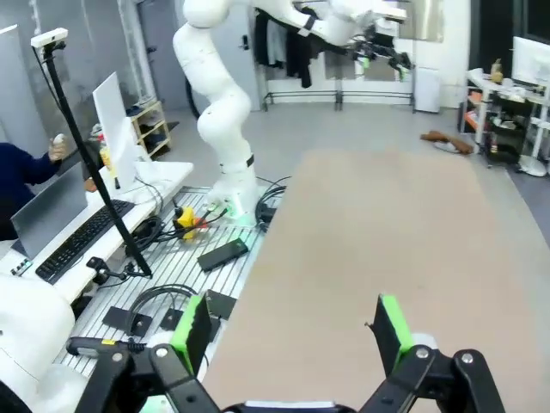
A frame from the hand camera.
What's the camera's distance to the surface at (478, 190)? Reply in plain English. It's roughly 0.757 m from the lens.
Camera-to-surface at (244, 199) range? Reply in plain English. Estimated at 1.001 m.
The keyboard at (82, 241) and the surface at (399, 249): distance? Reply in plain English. I'd say 0.969 m.
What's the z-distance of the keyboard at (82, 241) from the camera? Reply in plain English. It's 0.901 m away.
